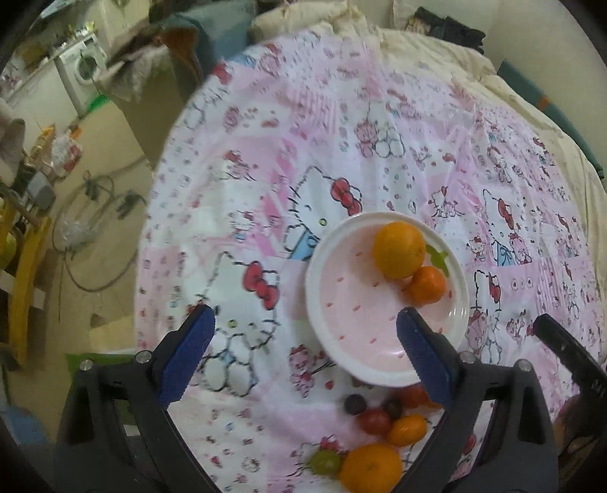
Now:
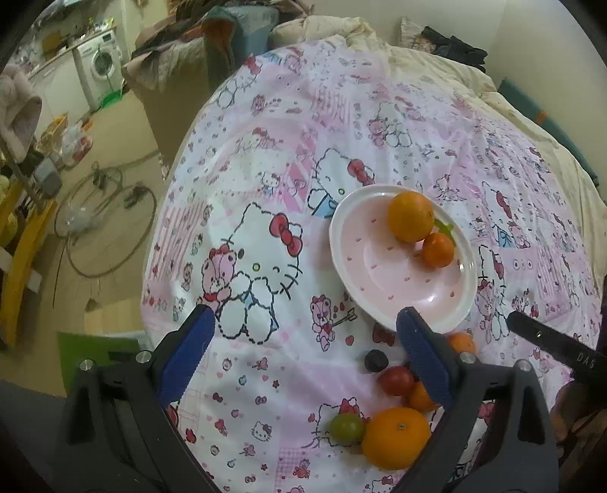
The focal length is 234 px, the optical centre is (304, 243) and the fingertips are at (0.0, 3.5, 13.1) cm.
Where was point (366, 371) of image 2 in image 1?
[345, 412]
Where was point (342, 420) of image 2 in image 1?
[320, 458]
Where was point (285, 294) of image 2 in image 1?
[263, 348]
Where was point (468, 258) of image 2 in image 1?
[461, 288]
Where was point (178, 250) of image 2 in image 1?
[160, 298]
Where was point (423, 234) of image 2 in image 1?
[412, 270]
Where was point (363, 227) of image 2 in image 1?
[346, 264]
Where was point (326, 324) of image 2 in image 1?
[305, 372]
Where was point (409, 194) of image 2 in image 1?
[398, 224]
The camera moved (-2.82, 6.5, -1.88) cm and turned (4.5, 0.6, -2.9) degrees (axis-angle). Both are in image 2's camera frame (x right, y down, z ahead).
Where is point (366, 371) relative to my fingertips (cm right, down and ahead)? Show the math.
Match in image 1: (345, 412)
Lens distortion: too large to triangulate
Depth: about 19.2 cm
Right of the camera: about 5.8 cm
Down from the camera: about 12.1 cm
Offset = (right, down, depth) - fingertips = (5.8, 12.1, 19.2) - (0.0, 3.5, 13.1) = (5.8, 8.6, 6.1) cm
Between the fingers? no
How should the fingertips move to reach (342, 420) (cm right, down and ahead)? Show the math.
Match in image 1: (320, 458)
Lens distortion: too large to triangulate
Depth: about 15.1 cm
Right of the camera: about 3.1 cm
Down from the camera: about 14.7 cm
Offset = (right, down, depth) - fingertips = (3.1, 14.7, 15.1) - (0.0, 3.5, 13.1) = (3.1, 11.2, 2.0) cm
Between the fingers? no
